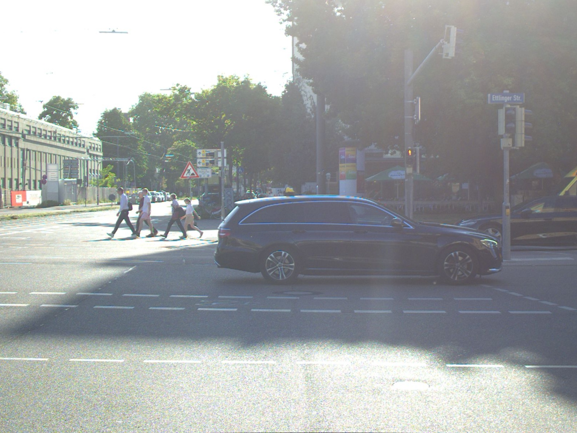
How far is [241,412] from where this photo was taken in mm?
8851

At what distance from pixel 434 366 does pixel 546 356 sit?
1400 mm

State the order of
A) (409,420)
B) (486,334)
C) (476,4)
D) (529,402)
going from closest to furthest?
1. (409,420)
2. (529,402)
3. (486,334)
4. (476,4)

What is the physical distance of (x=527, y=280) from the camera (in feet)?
69.6

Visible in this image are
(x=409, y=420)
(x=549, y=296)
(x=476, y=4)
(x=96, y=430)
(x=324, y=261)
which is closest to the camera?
(x=96, y=430)

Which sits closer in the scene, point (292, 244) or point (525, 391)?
point (525, 391)

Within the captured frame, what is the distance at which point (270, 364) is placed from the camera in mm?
11338

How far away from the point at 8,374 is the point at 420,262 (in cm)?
1085

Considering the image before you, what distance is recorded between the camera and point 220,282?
67.5 ft

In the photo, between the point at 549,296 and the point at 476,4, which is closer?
the point at 549,296

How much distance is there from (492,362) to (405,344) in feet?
4.51

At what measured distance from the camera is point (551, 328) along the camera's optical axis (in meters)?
14.8

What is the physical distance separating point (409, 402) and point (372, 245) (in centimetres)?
1085

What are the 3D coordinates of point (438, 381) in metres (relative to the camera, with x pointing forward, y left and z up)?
(10.56, -1.29, -1.41)

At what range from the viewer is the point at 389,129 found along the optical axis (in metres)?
45.6

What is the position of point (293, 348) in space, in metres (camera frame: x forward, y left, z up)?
(12.55, -0.05, -1.33)

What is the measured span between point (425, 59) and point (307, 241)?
81.8 feet

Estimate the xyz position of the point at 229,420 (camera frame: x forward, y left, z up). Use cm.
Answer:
(854, 41, -140)

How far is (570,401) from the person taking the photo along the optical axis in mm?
9643

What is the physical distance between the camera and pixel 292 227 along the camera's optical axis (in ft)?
67.0

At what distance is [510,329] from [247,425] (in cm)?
664

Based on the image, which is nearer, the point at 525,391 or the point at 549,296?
the point at 525,391

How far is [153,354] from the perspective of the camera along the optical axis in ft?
39.4
